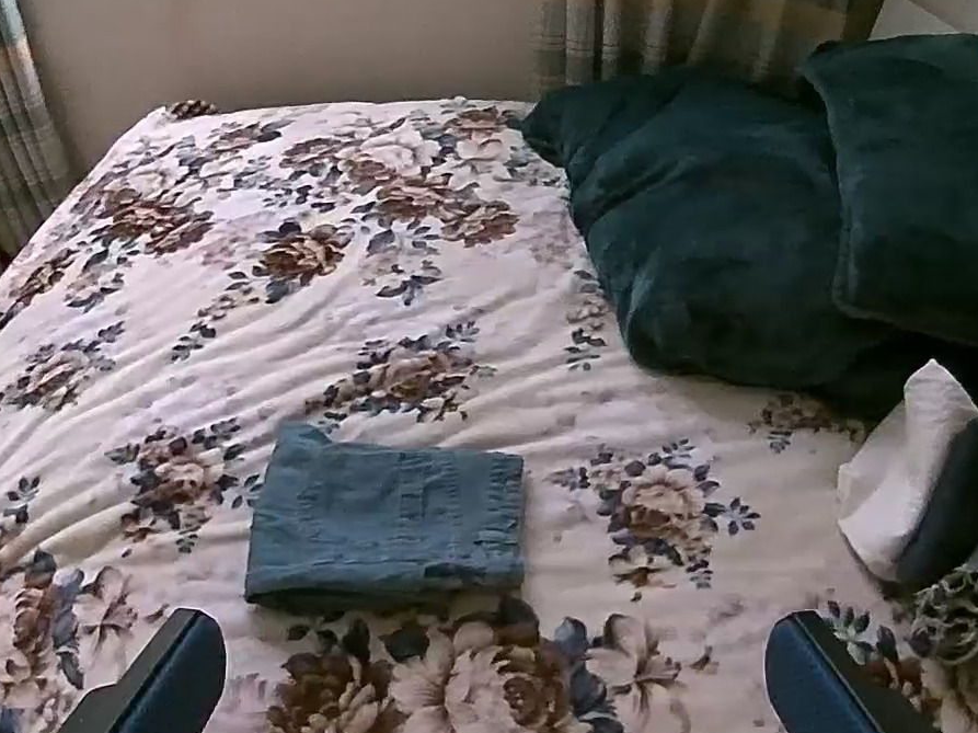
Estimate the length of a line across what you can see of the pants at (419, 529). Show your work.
True size ≈ 30.7 cm
Edge pixels: (252, 511), (524, 541)
Size in the image = √((524 - 252)² + (541 - 511)²) = 274 px
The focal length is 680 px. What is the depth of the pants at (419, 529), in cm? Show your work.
Depth = focal length × true size / size in the image = 680 × 30.7 / 274 = 76.2 cm
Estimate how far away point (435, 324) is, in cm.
98.5
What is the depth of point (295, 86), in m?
1.684
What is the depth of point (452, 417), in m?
0.870
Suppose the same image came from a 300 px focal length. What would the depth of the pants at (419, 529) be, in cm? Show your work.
Depth = focal length × true size / size in the image = 300 × 30.7 / 274 = 33.6 cm
